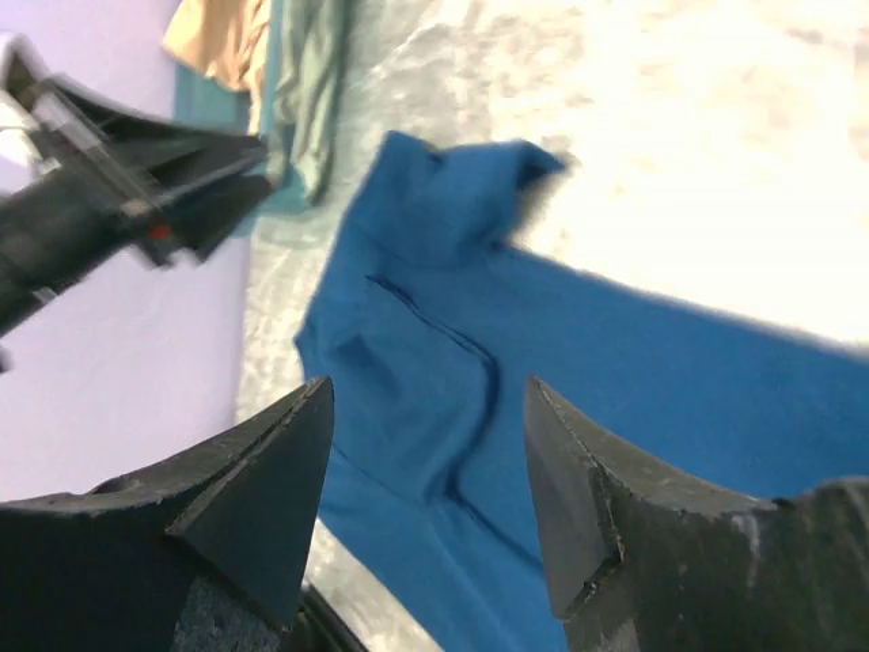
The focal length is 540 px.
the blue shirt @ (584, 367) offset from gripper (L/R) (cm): 8.7 to the right
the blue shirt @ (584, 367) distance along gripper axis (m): 0.103
